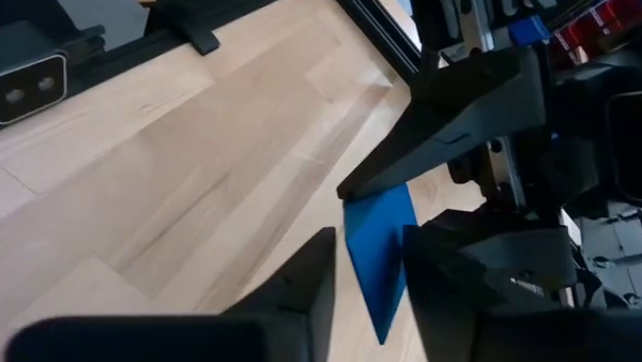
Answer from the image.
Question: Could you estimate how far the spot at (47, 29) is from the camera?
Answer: approximately 20.8 centimetres

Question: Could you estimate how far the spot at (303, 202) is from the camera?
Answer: approximately 33.5 centimetres

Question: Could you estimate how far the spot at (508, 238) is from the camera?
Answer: approximately 13.6 centimetres

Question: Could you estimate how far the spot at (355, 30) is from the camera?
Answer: approximately 52.1 centimetres

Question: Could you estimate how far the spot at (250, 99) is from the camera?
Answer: approximately 34.6 centimetres

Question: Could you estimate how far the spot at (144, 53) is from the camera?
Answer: approximately 29.7 centimetres

